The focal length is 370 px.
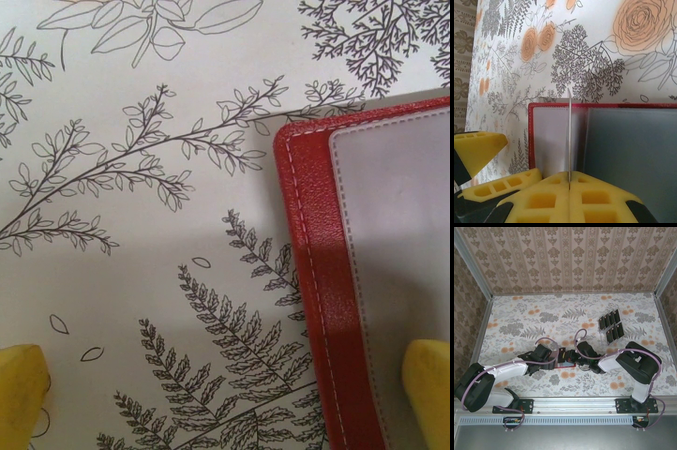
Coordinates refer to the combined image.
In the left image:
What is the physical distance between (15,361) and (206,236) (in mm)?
54

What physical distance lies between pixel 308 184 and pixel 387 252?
0.092 feet

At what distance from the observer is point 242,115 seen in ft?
0.34

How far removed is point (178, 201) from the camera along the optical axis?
0.331ft

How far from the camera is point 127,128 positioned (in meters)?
0.10

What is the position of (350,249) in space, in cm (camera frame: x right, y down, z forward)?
(3.3, 0.6, 9.5)

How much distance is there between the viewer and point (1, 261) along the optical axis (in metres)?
0.10

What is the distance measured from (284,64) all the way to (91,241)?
73 millimetres

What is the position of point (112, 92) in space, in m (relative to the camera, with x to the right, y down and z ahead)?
(-0.032, -0.038, 0.102)

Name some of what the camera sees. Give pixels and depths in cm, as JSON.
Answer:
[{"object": "bare table", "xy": [104, 281], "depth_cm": 10.0}]

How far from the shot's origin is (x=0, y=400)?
0.07 m

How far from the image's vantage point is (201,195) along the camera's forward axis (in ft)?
0.33

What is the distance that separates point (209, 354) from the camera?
9.9cm

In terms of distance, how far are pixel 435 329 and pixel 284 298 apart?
4.0 cm

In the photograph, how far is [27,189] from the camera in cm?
10.1
